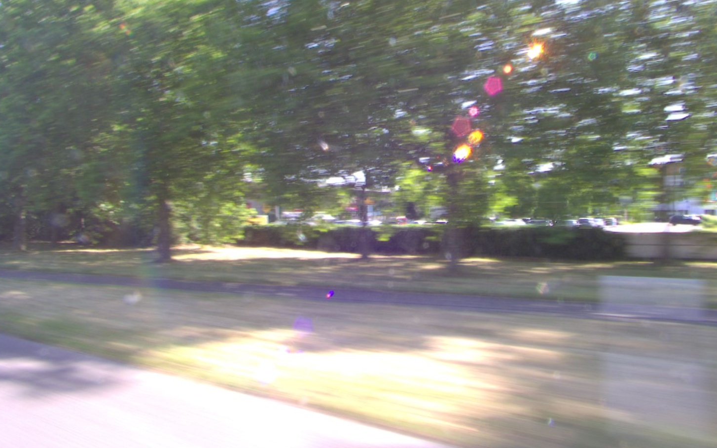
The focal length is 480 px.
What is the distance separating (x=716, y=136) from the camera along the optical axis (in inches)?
642

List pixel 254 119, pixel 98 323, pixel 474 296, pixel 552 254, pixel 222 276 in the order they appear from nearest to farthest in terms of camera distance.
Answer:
pixel 98 323 → pixel 474 296 → pixel 254 119 → pixel 222 276 → pixel 552 254

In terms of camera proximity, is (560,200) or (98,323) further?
(560,200)

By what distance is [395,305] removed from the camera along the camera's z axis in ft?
32.1

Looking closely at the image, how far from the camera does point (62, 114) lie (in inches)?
766

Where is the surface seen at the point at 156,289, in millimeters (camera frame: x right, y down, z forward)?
(-4921, 1525, 11981)

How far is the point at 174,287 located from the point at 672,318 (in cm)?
1183

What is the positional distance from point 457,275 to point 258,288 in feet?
21.8

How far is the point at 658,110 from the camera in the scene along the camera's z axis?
14189mm

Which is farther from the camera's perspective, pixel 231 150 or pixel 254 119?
pixel 231 150

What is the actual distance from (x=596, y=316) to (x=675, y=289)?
4614mm

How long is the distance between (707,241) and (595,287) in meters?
11.7

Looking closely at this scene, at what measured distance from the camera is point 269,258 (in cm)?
2777

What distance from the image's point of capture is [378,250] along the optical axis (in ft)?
105

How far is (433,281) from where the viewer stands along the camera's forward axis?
14.3 meters

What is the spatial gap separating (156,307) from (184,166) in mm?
16624

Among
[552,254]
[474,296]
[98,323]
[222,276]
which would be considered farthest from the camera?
[552,254]

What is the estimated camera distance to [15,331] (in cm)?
750

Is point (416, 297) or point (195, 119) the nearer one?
point (416, 297)

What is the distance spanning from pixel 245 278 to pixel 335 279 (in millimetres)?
2710

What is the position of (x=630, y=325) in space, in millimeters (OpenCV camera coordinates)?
(4126, 1470, 7182)

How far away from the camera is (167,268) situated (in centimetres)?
1975

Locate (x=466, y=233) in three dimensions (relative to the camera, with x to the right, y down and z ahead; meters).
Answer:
(6.03, 0.50, 26.88)
